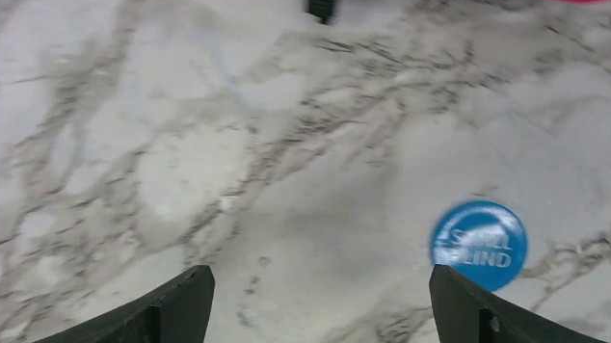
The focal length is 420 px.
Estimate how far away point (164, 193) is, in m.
0.22
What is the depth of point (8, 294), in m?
0.23
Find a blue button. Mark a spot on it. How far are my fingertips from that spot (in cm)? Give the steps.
Where the fingertips would meet: pixel (322, 275), depth: about 14.9 cm
Blue button: pixel (478, 236), depth: about 22.2 cm
Forward = object depth - fingertip depth = 22.2 - 14.9 = 7.3 cm
Right of the fingertips: about 8.0 cm
Down from the fingertips: about -1.1 cm
Distance = sqrt(forward^2 + right^2 + down^2) = sqrt(7.3^2 + 8.0^2 + (-1.1)^2) = 10.9 cm
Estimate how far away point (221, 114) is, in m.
0.21
